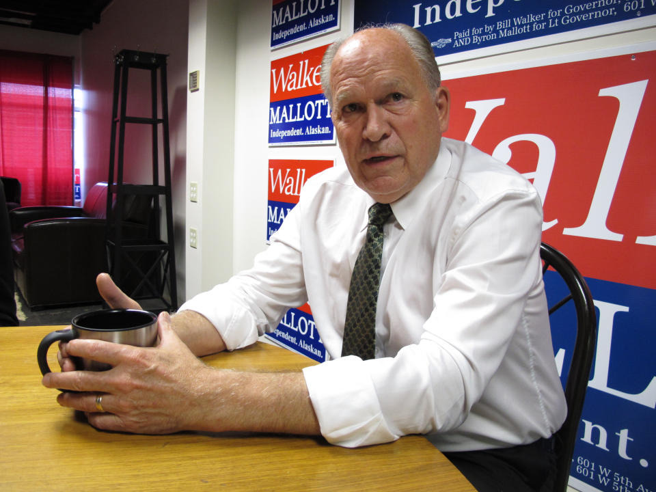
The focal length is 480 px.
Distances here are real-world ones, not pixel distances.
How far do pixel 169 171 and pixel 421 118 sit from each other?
3219 mm

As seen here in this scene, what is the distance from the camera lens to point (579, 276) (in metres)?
0.94

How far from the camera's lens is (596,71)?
1450mm

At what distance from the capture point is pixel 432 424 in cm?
71

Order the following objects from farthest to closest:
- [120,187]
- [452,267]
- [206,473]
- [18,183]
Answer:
[18,183]
[120,187]
[452,267]
[206,473]

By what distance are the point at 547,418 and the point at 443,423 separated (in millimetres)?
322

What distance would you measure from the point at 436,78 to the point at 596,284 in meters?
0.85

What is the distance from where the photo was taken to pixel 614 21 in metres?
1.40

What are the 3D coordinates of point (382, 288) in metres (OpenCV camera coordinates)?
(0.12, 0.09, 1.03)

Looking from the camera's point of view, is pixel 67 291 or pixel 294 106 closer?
pixel 294 106

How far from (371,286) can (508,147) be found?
0.99 metres

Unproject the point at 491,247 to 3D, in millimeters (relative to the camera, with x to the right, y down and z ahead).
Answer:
(290, 3, 846)

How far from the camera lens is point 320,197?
124 centimetres

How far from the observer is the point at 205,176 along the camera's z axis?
351cm

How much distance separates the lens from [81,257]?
4176mm

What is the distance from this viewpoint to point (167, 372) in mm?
681

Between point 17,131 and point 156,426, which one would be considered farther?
point 17,131

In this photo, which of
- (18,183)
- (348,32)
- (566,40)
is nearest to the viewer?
(566,40)

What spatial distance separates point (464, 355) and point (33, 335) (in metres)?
0.91

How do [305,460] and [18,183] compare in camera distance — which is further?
[18,183]

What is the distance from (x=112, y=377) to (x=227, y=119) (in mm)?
3130

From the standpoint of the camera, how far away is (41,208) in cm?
543

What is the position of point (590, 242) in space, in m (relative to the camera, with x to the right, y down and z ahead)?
(0.81, -0.01, 1.48)
